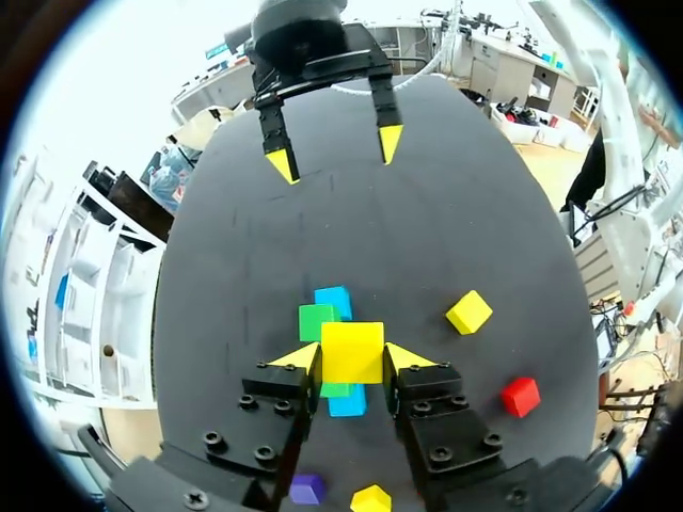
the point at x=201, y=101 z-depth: 1900 mm
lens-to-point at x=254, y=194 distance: 333 mm
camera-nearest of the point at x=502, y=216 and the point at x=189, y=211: the point at x=502, y=216
